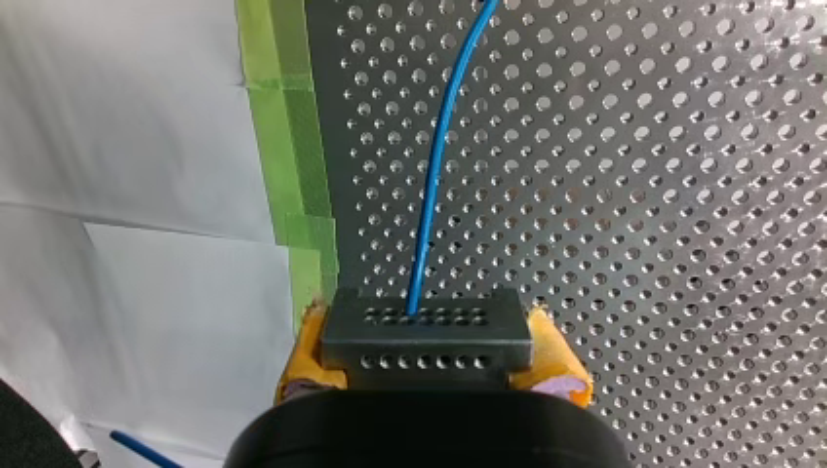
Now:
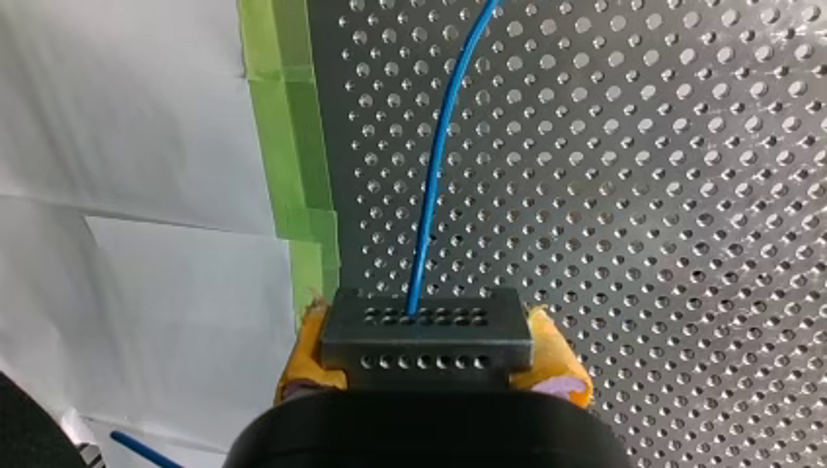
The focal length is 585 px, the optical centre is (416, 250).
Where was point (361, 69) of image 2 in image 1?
[359, 77]
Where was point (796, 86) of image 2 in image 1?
[791, 94]
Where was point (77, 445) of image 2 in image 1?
[75, 451]
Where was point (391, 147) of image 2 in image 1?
[389, 154]
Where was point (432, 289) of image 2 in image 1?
[430, 295]
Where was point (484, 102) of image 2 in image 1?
[482, 110]
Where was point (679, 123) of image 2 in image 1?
[675, 131]
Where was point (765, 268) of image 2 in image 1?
[762, 274]
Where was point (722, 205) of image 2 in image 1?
[718, 212]
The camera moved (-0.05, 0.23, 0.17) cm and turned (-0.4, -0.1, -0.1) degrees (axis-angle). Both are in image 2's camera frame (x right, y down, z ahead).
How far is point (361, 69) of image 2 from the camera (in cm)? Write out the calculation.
In image 1: (359, 77)
Lens distortion: small
With the camera's turn undone = (359, 77) rotated by (0.4, 0.1, 0.1) degrees = (360, 72)
Disparity in y = 72 − 69 = 3 px, too small to triangulate
Depth by eye ≈ 39.1 cm
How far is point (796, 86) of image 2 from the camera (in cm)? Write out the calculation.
In image 1: (791, 94)
Lens distortion: small
With the camera's turn undone = (791, 94) rotated by (0.4, 0.1, 0.1) degrees = (793, 90)
Disparity in y = 90 − 86 = 4 px, too small to triangulate
Depth by eye ≈ 33.6 cm
